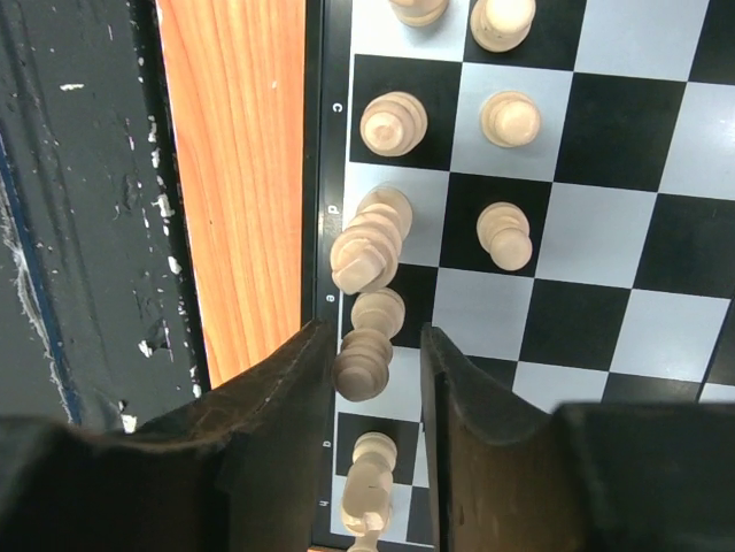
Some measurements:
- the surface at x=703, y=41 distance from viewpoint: 12.8cm
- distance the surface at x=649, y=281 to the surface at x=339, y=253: 10.5cm
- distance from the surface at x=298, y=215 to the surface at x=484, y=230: 7.1cm
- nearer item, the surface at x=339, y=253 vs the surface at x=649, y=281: The surface at x=339, y=253
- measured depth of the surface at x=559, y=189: 14.8cm
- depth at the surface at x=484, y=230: 14.5cm
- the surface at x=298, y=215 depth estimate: 18.2cm
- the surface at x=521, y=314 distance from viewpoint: 16.4cm
